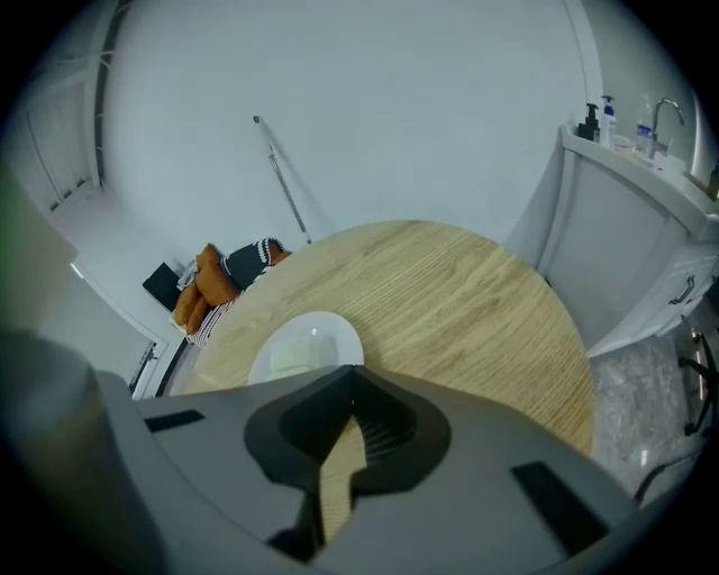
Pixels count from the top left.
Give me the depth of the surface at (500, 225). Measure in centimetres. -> 53.0 cm
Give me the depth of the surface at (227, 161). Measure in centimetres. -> 55.9 cm
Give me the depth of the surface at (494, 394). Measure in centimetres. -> 8.8 cm
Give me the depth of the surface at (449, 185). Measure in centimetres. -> 49.1 cm
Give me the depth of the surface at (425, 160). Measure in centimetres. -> 45.2 cm
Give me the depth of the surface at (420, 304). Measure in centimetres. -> 17.1 cm
